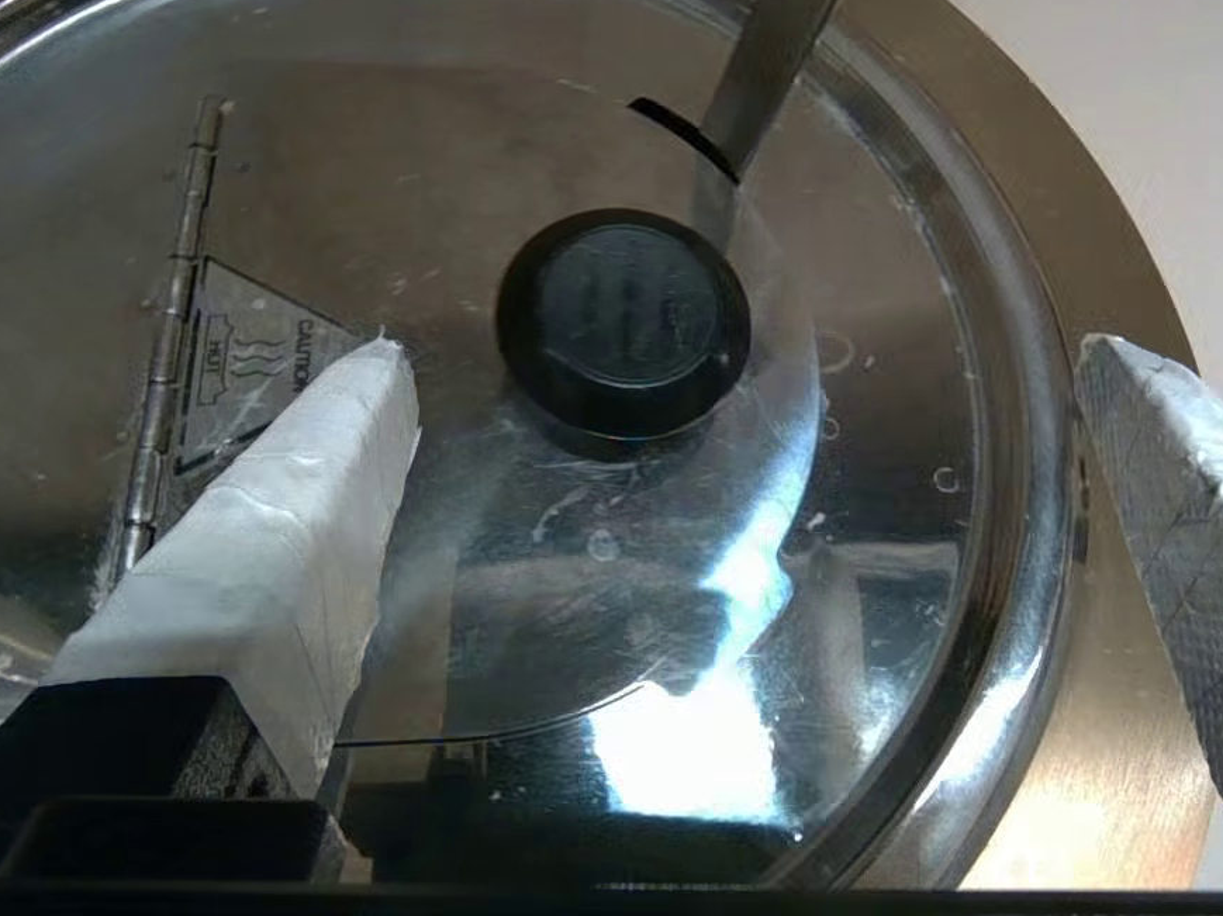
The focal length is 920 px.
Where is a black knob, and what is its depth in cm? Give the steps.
Position in the image: (621, 320)
Opposite edges: (497, 325), (749, 325)
Apparent size = 749 - 497 = 252 px
True size: about 4.5 cm
Depth = focal length * true size / apparent size = 920 * 4.5 / 252 = 16.4 cm
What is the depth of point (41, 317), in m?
0.172
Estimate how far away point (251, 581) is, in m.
0.086
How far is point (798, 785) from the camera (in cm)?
15.8
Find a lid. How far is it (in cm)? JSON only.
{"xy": [221, 165], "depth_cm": 19.1}
